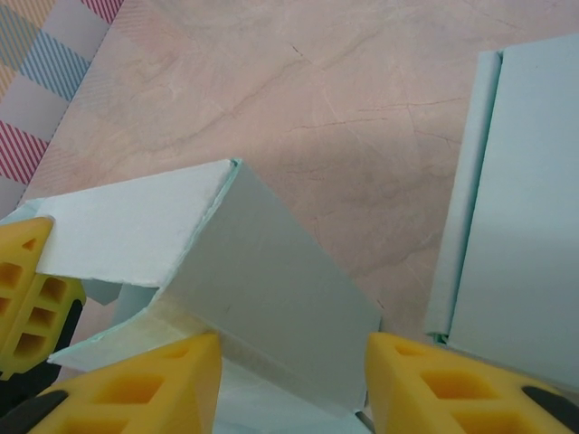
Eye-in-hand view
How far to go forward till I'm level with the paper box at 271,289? Approximately 0.016 m.
